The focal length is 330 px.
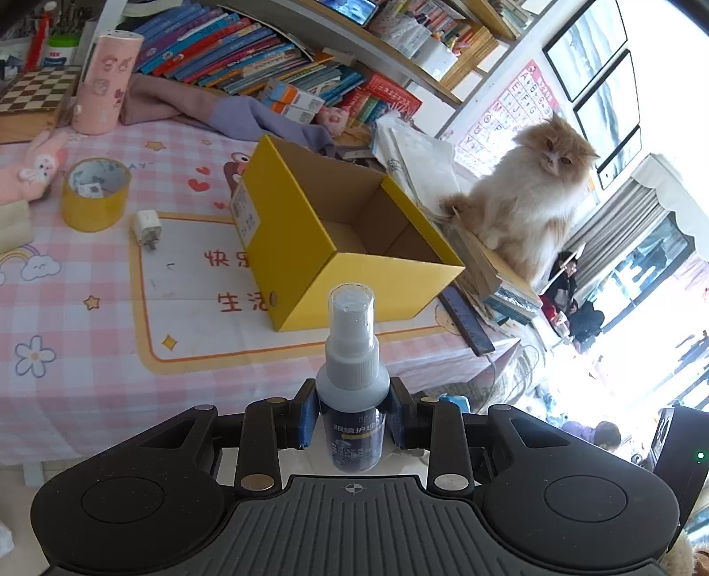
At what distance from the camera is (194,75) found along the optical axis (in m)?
0.539

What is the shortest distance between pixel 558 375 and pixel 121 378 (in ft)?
11.249

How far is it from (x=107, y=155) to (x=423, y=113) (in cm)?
96.0

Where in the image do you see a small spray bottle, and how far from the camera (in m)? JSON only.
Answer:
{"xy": [352, 354], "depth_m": 0.113}

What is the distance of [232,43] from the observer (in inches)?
20.37

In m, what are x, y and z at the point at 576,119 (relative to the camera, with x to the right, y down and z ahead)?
(1.341, -1.134, 1.440)

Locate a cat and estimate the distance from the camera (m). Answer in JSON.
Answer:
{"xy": [527, 195], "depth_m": 0.550}

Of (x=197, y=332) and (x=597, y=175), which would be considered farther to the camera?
(x=597, y=175)

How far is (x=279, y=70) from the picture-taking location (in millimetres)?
630

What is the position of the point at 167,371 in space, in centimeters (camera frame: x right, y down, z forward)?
(-15.6, 5.4, 23.8)

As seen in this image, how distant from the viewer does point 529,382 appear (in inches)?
60.01

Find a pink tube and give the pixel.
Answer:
[106,84]

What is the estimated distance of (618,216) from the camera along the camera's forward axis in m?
2.754

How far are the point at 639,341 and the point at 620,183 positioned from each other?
187.6 centimetres

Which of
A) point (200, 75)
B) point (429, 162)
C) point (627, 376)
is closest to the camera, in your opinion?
point (200, 75)

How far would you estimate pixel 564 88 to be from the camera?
1212mm

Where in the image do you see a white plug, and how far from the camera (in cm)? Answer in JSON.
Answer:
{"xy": [146, 228], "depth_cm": 28.2}

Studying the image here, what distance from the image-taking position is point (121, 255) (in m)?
0.271

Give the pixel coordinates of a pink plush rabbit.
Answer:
[40,166]

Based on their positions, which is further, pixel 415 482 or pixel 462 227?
pixel 462 227

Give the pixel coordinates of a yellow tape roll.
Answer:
(95,195)

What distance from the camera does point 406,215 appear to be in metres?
0.498

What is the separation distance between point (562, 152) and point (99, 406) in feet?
2.415
